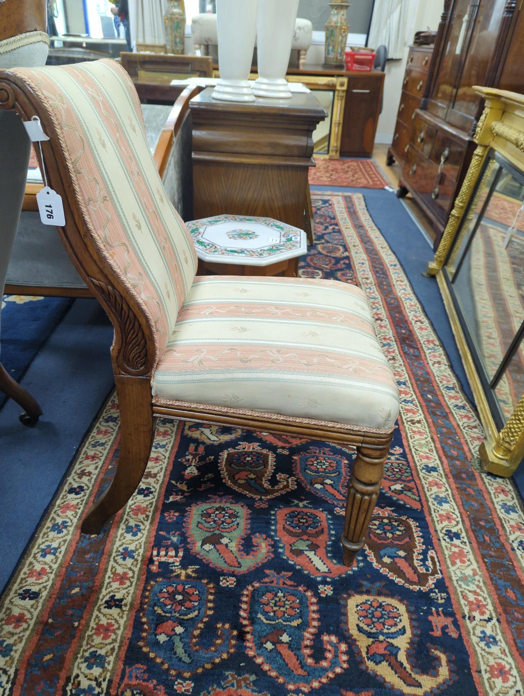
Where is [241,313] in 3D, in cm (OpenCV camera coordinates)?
(-5, -8, 113)

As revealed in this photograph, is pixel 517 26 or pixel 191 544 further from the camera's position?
pixel 517 26

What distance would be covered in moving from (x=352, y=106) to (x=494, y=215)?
3441mm

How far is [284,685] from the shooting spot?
0.95m

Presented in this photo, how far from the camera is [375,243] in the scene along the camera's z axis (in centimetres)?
311

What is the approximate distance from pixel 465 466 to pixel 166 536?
95 cm

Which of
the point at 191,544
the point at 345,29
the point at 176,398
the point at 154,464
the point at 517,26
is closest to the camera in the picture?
the point at 176,398

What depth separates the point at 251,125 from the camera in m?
1.85

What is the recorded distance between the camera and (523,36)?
2.13 meters

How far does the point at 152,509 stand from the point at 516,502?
1063mm

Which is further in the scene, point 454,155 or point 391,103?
point 391,103

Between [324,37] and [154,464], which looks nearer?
[154,464]

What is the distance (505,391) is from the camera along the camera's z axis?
1.61m

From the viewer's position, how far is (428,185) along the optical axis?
314 cm

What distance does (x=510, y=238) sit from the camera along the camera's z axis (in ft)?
5.84

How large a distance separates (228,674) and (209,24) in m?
5.34

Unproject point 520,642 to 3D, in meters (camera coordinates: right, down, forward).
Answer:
(0.58, 0.66, 1.05)

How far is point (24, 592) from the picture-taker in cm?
107

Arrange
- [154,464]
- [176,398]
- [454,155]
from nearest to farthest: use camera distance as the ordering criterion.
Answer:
[176,398]
[154,464]
[454,155]

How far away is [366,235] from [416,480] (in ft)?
7.03

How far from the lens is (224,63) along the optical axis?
1.83 meters

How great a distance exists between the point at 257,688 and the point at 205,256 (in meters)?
1.20

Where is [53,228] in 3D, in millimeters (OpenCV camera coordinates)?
(-748, -429, 1684)
